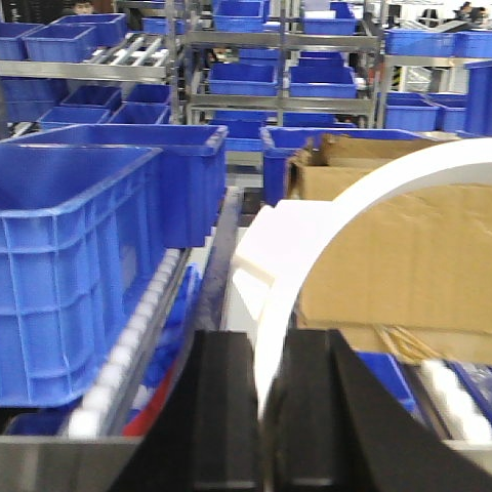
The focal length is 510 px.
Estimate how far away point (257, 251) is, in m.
0.123
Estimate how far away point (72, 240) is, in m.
0.380
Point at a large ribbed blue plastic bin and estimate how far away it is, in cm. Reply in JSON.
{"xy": [46, 238], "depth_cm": 36.2}
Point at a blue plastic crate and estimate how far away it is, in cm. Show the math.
Pixel: (53, 43)
Endpoints: (26, 43), (95, 43)
Apparent size = 95 - 26 = 69 px
Real size ≈ 30.4 cm
Distance from the camera = focal length × real size / apparent size = 510 × 30.4 / 69 = 224.7 cm
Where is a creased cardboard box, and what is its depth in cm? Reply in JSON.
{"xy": [475, 274], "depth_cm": 46.6}
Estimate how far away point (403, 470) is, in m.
0.066
